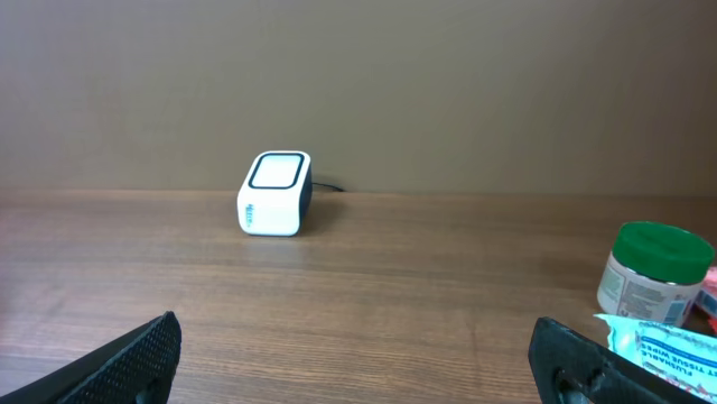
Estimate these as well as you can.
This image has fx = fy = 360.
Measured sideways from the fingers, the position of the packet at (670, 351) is 23.7 centimetres to the right.
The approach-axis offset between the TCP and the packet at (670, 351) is 13.0 centimetres.
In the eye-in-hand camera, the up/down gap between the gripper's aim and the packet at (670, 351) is 14.5 centimetres down.
